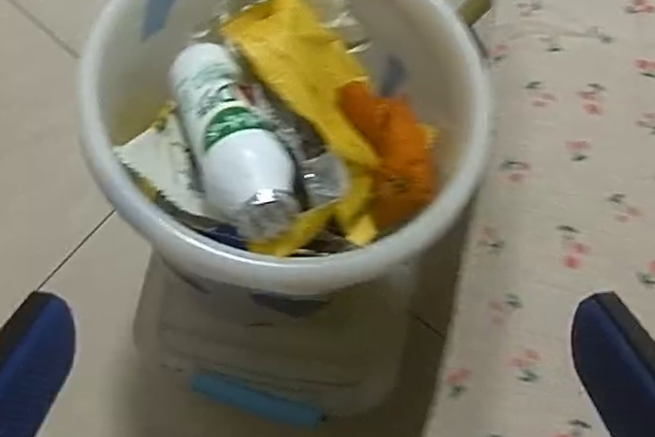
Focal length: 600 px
**Question:** How about the bottle located at column 245, row 167, does it exceed 0.9 inches across? (yes/no)
**Answer:** Yes.

